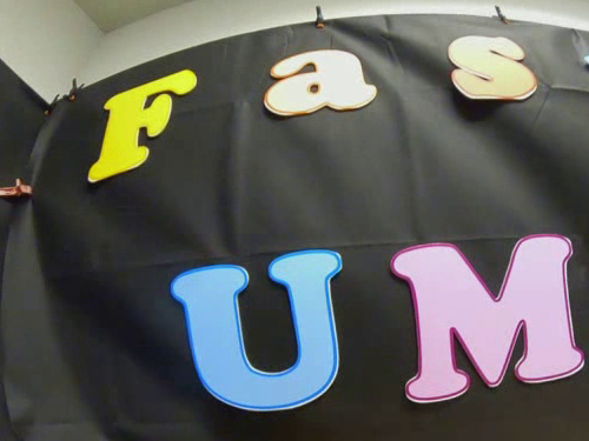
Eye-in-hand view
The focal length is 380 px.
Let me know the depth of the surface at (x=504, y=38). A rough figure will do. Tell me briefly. The camera sees the surface at (x=504, y=38) at a depth of 77 centimeters.
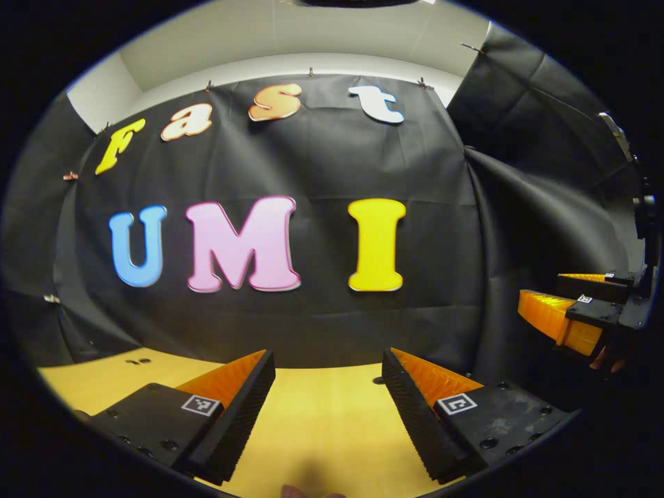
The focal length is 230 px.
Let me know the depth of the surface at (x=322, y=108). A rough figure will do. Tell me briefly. The camera sees the surface at (x=322, y=108) at a depth of 66 centimeters.
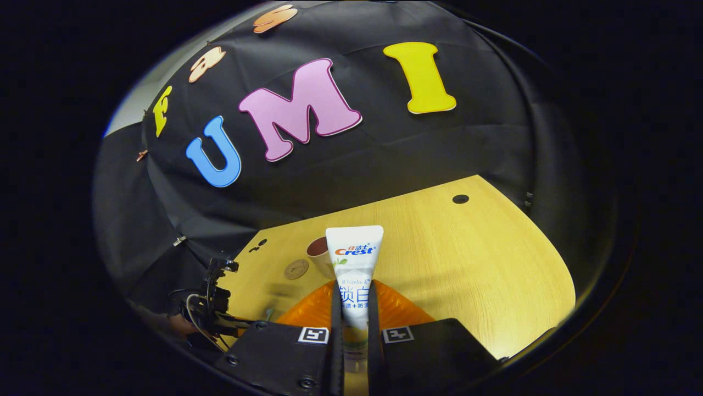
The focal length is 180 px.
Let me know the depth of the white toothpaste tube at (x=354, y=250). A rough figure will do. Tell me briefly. The camera sees the white toothpaste tube at (x=354, y=250) at a depth of 13 centimeters.
